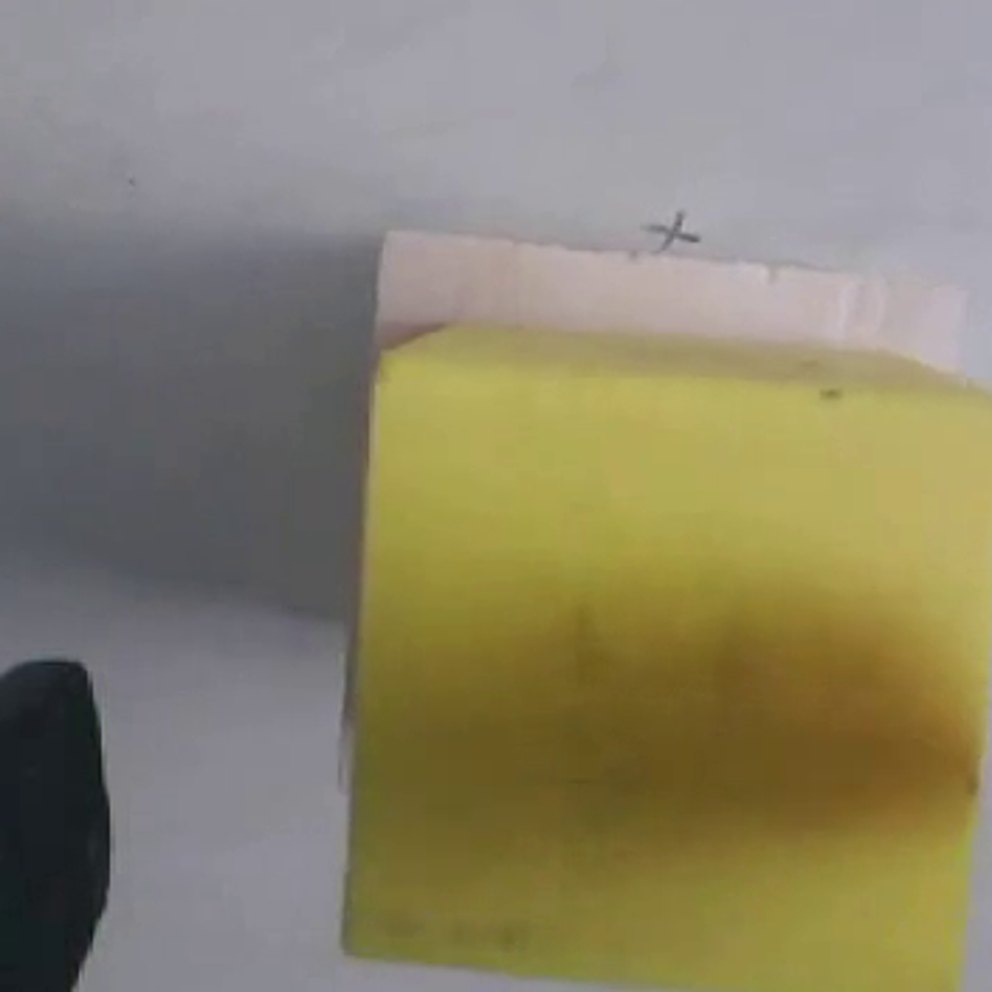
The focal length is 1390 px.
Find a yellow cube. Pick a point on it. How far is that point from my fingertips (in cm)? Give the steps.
Where the fingertips would meet: at (573, 759), depth ≈ 12.0 cm
Yellow cube: at (683, 593), depth ≈ 13.0 cm
Ahead = object depth - fingertip depth = 13.0 - 12.0 = 1.0 cm
Right of the fingertips ≈ 1.0 cm
Down from the fingertips ≈ -1.3 cm
Straight-line distance = √(ahead² + right² + down²) = √(1.0² + 1.0² + (-1.3)²) = 1.9 cm
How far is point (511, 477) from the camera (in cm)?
12.9
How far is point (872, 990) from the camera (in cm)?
9.7
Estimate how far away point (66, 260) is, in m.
0.271
